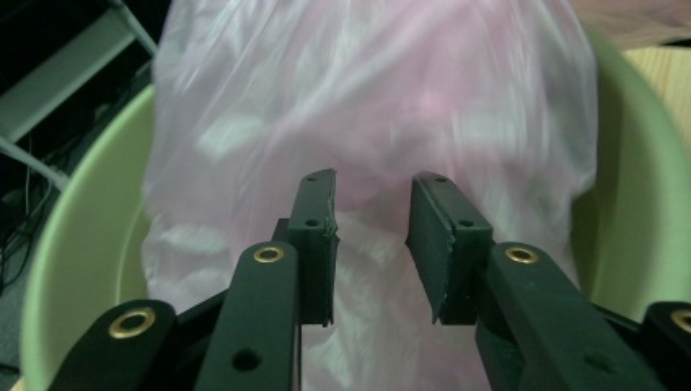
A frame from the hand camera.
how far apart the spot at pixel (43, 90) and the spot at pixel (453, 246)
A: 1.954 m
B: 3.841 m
A

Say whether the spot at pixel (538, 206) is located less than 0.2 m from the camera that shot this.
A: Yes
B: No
A

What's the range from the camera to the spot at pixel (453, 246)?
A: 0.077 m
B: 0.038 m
A

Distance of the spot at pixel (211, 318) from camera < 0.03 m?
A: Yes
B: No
B

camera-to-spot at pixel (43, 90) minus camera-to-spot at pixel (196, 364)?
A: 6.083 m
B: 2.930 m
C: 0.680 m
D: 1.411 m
D

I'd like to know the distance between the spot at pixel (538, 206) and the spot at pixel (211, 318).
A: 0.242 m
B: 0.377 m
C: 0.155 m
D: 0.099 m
D

